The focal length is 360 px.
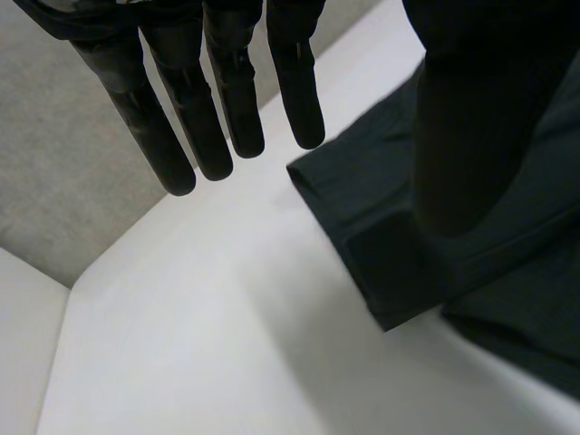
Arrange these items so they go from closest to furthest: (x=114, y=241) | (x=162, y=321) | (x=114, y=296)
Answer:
(x=162, y=321), (x=114, y=296), (x=114, y=241)

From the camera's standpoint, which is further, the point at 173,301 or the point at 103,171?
the point at 103,171

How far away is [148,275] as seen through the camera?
0.47 m

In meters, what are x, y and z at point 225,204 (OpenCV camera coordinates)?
(-0.085, -0.021, 0.465)

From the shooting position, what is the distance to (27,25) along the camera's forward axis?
1.603 feet

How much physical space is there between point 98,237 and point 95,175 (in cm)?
11.0

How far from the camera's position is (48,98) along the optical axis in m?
0.52

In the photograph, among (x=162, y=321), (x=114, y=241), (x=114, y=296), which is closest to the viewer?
(x=162, y=321)

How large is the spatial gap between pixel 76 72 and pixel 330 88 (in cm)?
38.2

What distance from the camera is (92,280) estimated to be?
1.891 ft

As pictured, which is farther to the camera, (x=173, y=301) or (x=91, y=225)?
(x=91, y=225)

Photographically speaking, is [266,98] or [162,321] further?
[266,98]

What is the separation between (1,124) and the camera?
507 millimetres

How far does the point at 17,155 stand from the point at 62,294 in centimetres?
23.8

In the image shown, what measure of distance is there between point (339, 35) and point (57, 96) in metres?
0.48

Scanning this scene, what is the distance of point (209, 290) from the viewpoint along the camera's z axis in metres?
0.36

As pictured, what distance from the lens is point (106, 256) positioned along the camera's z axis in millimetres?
605

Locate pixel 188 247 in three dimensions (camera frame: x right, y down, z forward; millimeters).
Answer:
(-129, 34, 447)

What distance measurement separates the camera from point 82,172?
0.57 m

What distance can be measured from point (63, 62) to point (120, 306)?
0.37 m

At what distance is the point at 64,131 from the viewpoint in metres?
0.55

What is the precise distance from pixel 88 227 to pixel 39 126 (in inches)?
6.77

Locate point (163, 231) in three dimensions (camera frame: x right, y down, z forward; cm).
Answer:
(-18.9, 1.6, 52.8)
